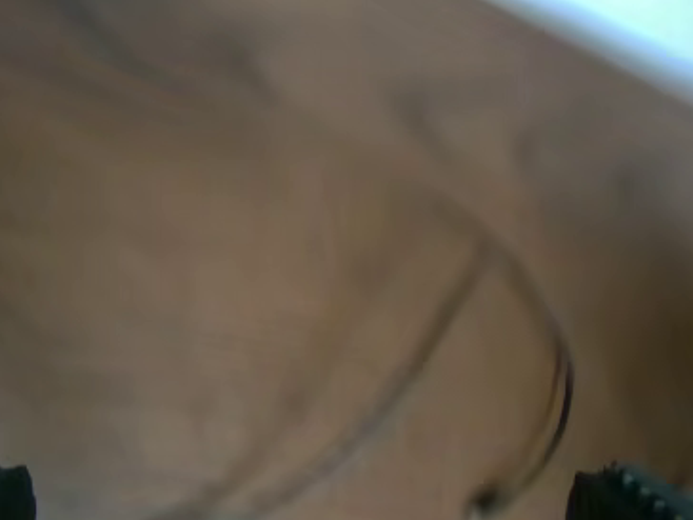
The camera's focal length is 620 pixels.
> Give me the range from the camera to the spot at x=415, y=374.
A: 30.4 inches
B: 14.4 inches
B
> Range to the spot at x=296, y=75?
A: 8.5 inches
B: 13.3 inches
B
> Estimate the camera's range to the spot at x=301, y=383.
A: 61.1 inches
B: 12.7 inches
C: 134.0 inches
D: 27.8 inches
B
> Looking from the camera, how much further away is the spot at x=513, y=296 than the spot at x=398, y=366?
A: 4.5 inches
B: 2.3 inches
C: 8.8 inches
B
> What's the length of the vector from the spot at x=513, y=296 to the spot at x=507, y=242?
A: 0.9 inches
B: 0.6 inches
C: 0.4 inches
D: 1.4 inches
D
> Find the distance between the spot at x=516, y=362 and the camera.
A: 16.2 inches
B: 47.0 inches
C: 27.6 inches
A
